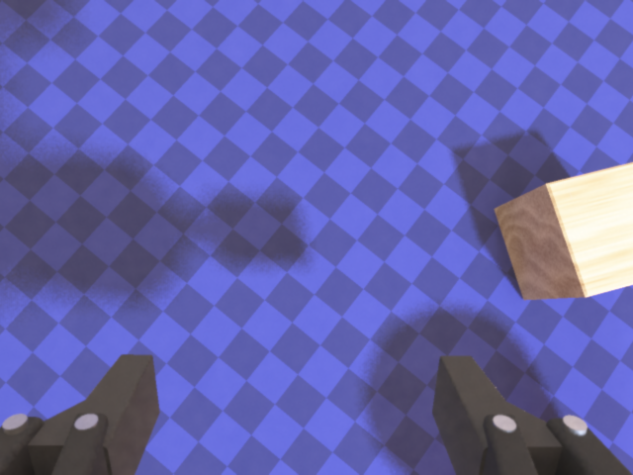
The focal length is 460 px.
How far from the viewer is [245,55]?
23.6 cm

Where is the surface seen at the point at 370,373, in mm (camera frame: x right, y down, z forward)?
(25, 64, 215)

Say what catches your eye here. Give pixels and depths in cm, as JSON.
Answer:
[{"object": "cube", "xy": [592, 234], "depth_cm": 18.5}]

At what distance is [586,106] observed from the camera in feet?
0.81

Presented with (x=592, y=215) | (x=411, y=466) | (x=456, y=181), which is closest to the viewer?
(x=592, y=215)

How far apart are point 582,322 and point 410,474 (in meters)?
0.11

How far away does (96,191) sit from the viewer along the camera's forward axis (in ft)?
0.72

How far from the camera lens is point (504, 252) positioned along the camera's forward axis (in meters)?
0.23

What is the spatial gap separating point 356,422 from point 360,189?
11.1 cm

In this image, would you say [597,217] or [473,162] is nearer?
[597,217]

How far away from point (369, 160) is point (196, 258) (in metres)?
0.10

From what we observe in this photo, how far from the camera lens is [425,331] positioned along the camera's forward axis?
8.67 inches

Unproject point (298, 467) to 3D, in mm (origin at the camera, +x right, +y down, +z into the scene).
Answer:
(-8, 104, 206)

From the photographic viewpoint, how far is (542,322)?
0.23 metres

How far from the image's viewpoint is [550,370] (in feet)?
0.73

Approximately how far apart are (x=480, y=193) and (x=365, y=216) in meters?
0.06

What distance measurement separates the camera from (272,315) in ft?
0.71

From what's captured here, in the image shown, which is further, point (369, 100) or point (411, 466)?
point (369, 100)
